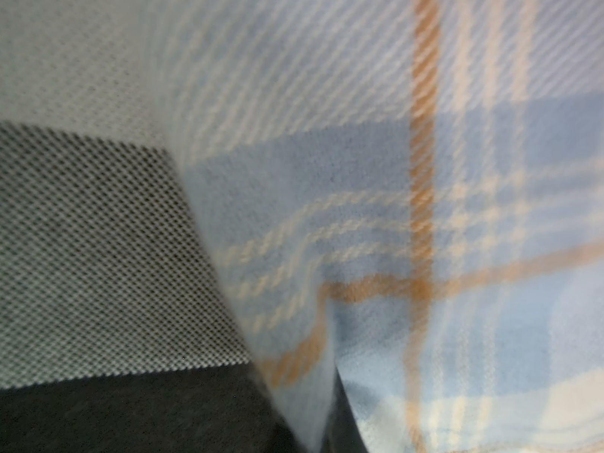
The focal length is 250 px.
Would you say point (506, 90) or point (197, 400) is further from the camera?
point (197, 400)

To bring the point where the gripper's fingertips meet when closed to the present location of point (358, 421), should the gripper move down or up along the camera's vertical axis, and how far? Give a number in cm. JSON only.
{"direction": "down", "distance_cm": 2.7}

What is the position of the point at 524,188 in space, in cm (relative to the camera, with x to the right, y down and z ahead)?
(5.7, -0.9, 6.1)

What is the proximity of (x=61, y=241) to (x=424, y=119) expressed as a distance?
100 mm

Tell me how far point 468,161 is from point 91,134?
95 millimetres

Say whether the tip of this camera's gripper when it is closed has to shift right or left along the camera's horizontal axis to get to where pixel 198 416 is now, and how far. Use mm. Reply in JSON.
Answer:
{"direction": "left", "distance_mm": 47}

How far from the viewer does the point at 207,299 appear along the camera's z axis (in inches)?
3.61

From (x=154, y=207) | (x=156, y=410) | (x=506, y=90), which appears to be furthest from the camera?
(x=156, y=410)

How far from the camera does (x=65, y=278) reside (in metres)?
0.078

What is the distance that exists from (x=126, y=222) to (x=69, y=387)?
56mm

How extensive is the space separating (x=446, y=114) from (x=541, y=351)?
8.9 centimetres

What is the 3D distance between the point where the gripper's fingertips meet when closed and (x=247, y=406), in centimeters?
3.9

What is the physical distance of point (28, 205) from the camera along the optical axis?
7.0cm

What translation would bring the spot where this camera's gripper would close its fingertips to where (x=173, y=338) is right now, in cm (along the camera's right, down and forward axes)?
(-5.1, -1.3, -0.3)

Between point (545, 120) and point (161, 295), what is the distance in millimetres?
117

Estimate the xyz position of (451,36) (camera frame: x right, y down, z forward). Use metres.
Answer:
(0.031, -0.036, 0.050)

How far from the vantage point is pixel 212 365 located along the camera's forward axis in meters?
0.099

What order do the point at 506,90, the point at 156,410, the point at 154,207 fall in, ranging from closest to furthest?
the point at 506,90
the point at 154,207
the point at 156,410

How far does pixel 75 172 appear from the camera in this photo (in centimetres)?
7.1

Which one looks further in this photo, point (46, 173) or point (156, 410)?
point (156, 410)

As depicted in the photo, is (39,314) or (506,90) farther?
(39,314)

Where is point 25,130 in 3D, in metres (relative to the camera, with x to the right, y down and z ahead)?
(-0.066, -0.022, 0.065)

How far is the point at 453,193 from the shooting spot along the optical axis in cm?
6.1

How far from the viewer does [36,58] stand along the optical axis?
0.202ft

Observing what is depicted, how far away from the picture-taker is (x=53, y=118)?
0.066m

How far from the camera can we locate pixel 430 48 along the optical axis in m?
0.050

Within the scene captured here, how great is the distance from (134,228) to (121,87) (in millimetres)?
36
